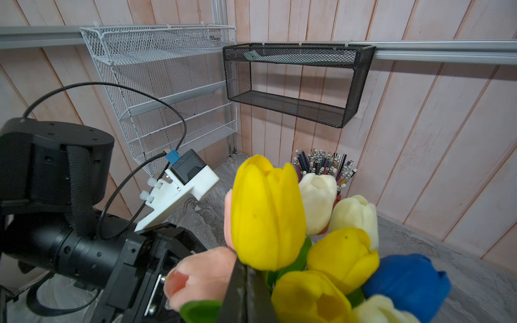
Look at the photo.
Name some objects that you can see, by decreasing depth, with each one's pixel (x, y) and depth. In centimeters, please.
- white tulip: [355, 211], 12.6 cm
- white tulip: [318, 193], 12.6 cm
- blue tulip: [413, 285], 9.7 cm

